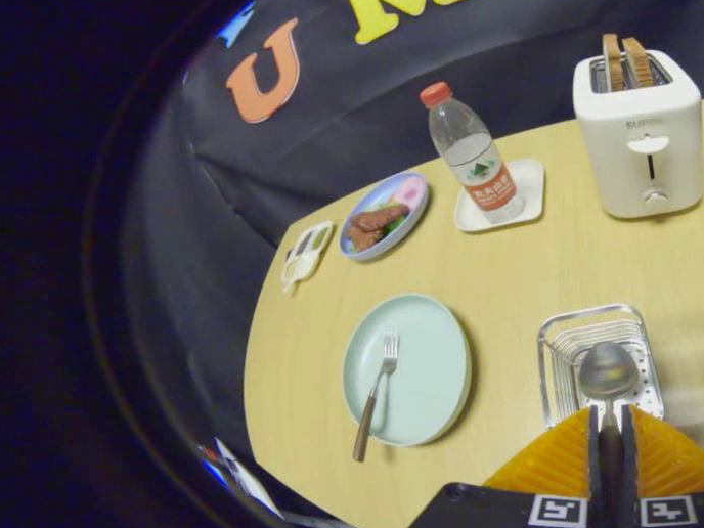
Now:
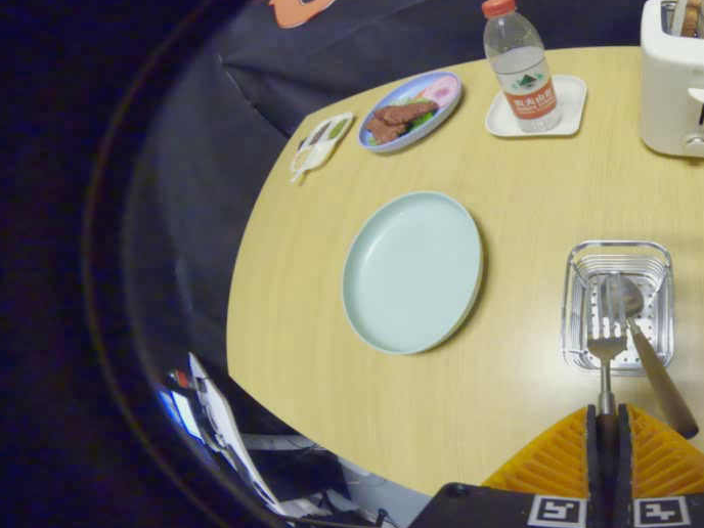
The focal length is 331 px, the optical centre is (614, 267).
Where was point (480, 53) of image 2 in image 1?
[433, 148]
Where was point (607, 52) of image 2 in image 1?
[557, 129]
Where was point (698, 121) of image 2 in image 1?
[649, 175]
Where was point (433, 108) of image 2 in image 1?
[404, 211]
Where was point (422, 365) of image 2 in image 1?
[430, 455]
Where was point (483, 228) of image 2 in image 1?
[466, 323]
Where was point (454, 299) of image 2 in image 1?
[449, 393]
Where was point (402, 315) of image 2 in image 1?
[403, 412]
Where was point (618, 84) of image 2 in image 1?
[573, 158]
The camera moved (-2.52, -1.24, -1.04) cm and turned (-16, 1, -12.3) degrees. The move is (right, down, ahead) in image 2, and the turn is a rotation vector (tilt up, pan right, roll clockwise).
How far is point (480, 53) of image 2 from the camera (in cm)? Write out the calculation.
In image 1: (433, 148)
Lens distortion: too large to triangulate
Estimated depth ≈ 53.0 cm
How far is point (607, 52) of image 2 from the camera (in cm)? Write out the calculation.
In image 1: (557, 129)
Lens distortion: too large to triangulate
Estimated depth ≈ 45.6 cm
